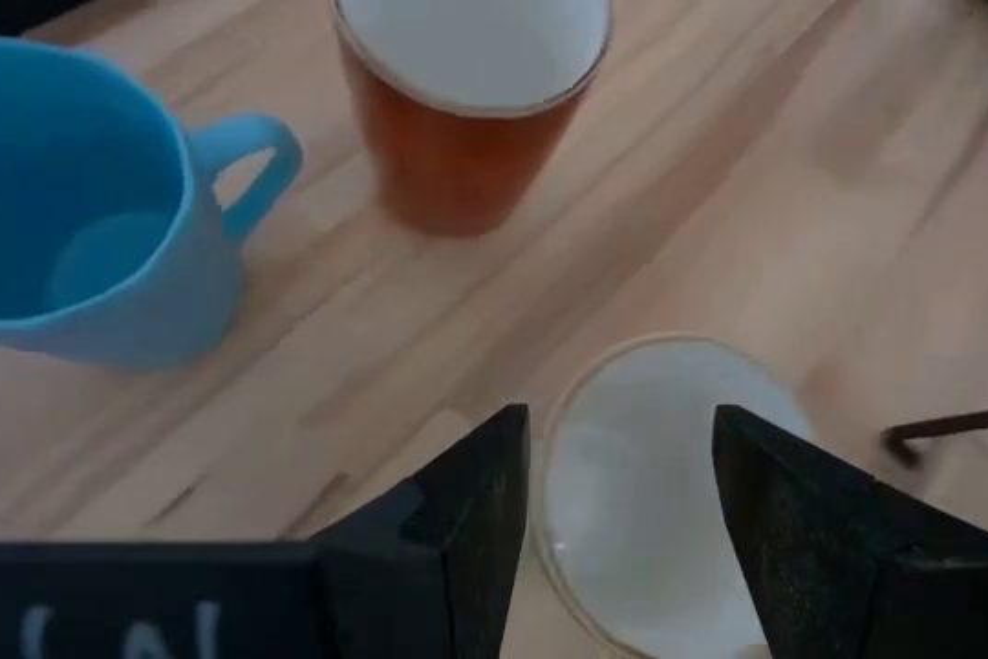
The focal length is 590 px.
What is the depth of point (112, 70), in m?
0.175
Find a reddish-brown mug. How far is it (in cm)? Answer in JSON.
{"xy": [469, 70], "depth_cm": 18.6}
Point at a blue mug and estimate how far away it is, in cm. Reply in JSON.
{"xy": [116, 238], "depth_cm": 24.7}
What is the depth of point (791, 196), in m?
0.361
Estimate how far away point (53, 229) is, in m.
0.229
